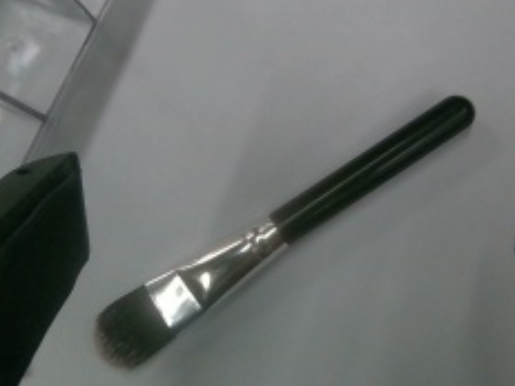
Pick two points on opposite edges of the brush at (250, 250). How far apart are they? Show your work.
True size ≈ 14.5 cm
Edge pixels: (102, 349), (471, 103)
Apparent size = √((471 − 102)² + (349 − 103)²) = 443 px
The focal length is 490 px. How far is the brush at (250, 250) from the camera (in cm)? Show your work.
Distance from the camera = focal length × true size / apparent size = 490 × 14.5 / 443 = 16.0 cm
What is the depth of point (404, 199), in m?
0.16
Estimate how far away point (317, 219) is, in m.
0.15
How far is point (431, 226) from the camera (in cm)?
15.7
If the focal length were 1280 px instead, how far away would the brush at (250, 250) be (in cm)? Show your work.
Distance from the camera = focal length × true size / apparent size = 1280 × 14.5 / 443 = 41.9 cm
